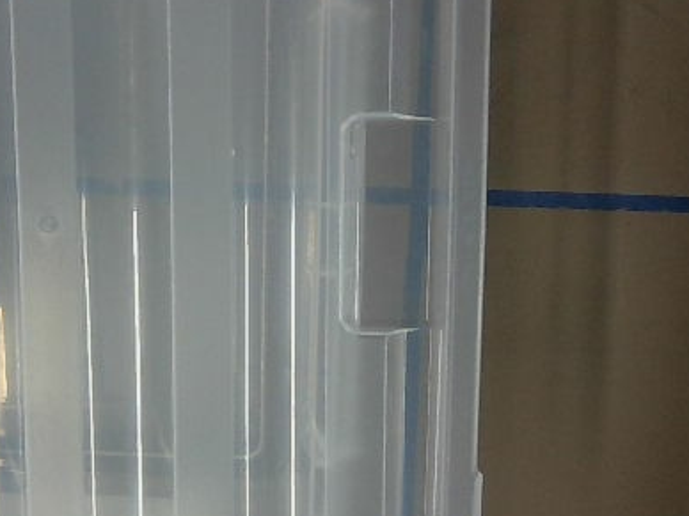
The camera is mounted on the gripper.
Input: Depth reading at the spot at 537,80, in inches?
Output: I'd say 19.4 inches.
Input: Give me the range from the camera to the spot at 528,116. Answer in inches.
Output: It's 19.5 inches away.
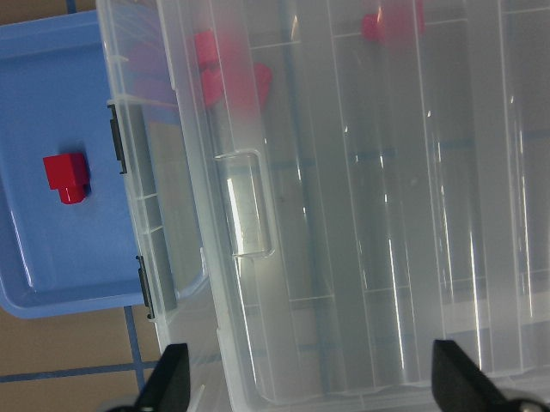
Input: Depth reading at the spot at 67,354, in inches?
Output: I'd say 20.4 inches.
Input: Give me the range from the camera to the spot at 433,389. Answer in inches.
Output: It's 5.7 inches away.
